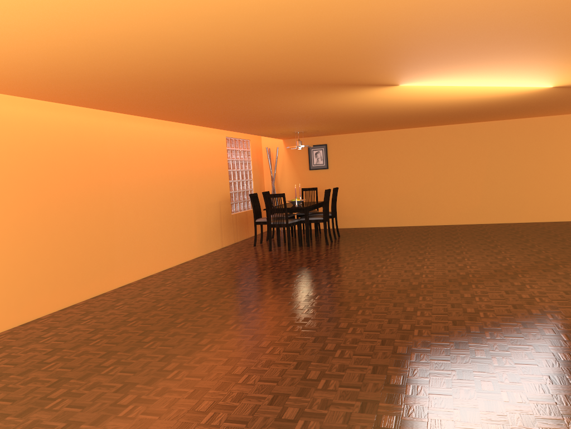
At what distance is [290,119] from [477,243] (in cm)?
292

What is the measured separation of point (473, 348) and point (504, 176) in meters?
6.21

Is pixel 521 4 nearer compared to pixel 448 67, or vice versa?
pixel 521 4

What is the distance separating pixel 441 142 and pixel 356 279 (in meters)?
4.62

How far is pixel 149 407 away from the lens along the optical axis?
91.6 inches

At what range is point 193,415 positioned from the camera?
2217 mm

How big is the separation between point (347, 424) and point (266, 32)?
5.83 ft

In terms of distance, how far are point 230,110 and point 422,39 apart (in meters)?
2.61

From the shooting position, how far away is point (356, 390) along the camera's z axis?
2.37 metres

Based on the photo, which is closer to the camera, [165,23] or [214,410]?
[165,23]

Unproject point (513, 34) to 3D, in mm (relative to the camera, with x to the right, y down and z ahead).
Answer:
(1224, -964, 2650)

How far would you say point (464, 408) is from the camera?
83.5 inches

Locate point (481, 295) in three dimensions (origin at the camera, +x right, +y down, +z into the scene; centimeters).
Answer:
(155, 64, 390)

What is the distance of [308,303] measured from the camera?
13.2ft

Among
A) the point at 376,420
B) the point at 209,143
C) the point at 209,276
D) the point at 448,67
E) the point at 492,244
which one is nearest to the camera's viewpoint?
the point at 376,420

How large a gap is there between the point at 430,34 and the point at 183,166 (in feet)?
14.8

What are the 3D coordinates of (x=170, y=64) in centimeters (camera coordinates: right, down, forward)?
(-66, -85, 282)

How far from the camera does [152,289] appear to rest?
16.2 ft

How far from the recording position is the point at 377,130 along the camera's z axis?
8.61m

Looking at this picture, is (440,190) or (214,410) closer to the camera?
(214,410)

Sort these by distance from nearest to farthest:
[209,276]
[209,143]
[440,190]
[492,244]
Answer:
1. [209,276]
2. [492,244]
3. [209,143]
4. [440,190]

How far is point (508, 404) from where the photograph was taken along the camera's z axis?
213 centimetres

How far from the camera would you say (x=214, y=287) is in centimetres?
484
